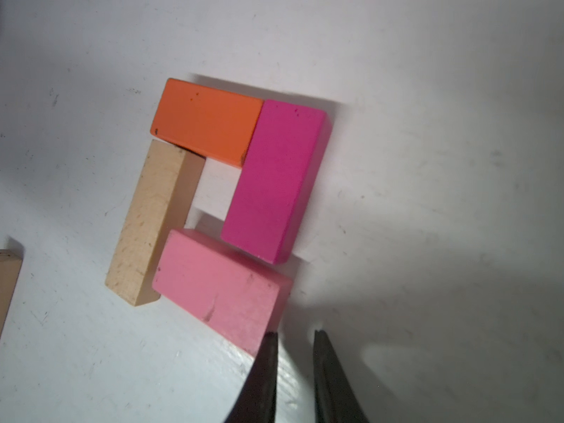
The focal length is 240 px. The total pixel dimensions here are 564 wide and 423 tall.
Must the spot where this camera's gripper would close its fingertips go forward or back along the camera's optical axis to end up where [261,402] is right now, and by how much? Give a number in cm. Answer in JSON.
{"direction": "back", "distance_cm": 3.2}

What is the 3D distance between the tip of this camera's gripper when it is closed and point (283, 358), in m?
0.013

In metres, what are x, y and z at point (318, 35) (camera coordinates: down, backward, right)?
(-0.078, -0.111, 0.018)

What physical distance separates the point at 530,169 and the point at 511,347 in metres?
0.057

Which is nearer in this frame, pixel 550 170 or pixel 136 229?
pixel 550 170

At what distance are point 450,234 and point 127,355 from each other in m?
0.169

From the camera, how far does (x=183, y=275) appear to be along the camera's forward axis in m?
0.109

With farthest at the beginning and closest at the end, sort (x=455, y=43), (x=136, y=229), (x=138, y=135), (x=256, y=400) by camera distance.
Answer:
1. (x=138, y=135)
2. (x=136, y=229)
3. (x=455, y=43)
4. (x=256, y=400)

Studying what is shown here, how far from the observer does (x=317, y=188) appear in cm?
10.4

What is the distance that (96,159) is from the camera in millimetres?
162

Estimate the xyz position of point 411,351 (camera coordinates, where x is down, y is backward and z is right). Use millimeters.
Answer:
(48, -86, 48)

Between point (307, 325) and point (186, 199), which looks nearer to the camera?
point (307, 325)

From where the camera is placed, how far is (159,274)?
4.51 inches

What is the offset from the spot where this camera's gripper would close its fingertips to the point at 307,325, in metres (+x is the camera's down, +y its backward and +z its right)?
(-0.005, -0.005, 0.005)

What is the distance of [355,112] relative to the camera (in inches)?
3.97

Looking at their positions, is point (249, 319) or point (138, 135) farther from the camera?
point (138, 135)

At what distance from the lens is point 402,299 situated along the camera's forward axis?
88 mm

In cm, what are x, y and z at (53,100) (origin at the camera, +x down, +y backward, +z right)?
(-7.9, -18.9, -17.3)

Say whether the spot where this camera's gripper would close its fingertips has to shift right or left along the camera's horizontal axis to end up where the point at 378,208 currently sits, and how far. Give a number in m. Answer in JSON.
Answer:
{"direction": "right", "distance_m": 0.033}

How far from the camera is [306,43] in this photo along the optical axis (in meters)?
0.112

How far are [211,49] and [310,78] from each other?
0.064 m

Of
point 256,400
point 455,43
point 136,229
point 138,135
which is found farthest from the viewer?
point 138,135

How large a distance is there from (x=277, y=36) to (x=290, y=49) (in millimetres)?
11

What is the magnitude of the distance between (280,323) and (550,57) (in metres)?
0.138

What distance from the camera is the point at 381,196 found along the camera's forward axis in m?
0.094

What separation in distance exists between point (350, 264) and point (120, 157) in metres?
0.151

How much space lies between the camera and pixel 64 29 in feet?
0.638
